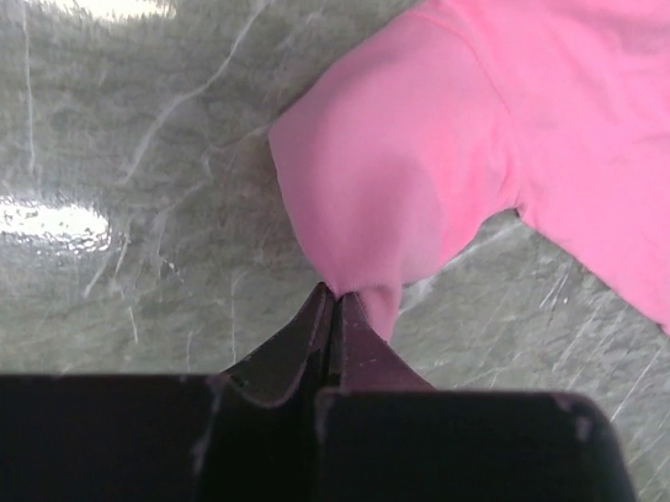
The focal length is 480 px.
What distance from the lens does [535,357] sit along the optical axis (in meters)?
0.344

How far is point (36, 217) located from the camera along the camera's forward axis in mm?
205

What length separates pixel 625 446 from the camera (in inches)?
17.05

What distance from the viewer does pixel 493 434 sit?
32 mm

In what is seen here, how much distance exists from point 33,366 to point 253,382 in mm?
198

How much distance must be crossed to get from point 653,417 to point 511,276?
0.855 feet

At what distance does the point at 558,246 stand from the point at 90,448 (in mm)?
326

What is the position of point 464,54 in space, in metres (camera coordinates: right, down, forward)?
(0.065, -0.099, 0.236)

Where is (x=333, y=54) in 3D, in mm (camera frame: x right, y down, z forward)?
(-1, -91, 220)

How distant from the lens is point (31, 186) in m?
0.200

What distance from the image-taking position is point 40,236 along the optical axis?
208 mm

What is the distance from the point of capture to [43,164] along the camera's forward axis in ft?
0.651

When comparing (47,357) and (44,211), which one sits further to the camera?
(47,357)

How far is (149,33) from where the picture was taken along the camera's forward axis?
194mm

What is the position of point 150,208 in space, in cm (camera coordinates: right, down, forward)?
(-8.2, -1.9, 21.9)

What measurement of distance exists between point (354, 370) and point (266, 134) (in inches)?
6.44

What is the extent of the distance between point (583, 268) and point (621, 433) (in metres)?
0.198

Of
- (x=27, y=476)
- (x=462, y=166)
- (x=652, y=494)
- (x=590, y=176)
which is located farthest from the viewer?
(x=652, y=494)

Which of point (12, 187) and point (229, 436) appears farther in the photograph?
point (12, 187)

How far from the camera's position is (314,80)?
222mm

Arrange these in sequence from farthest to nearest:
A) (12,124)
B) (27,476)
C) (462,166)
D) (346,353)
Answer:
(462,166) > (12,124) > (346,353) > (27,476)

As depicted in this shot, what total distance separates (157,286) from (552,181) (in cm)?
23.2

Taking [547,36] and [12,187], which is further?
[547,36]
